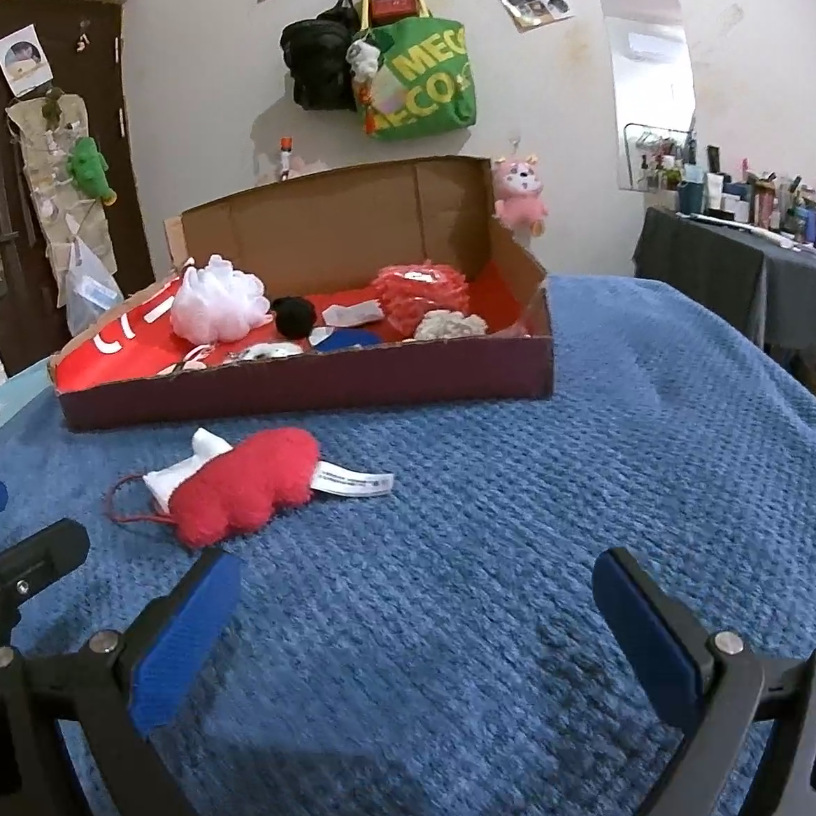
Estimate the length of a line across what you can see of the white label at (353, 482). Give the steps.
Physical span ≈ 3.5 cm
Endpoints: (313, 475), (391, 490)
Apparent span = √((391 - 313)² + (490 - 475)²) = 79 px
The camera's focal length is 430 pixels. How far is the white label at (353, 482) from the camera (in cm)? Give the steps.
Distance from the camera = focal length · physical span / apparent span = 430 · 3.5 / 79 = 19.1 cm
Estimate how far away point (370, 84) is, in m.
0.88
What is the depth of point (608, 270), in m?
1.25
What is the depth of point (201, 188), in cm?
123.0
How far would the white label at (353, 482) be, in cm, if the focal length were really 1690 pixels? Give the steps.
Distance from the camera = focal length · physical span / apparent span = 1690 · 3.5 / 79 = 74.9 cm
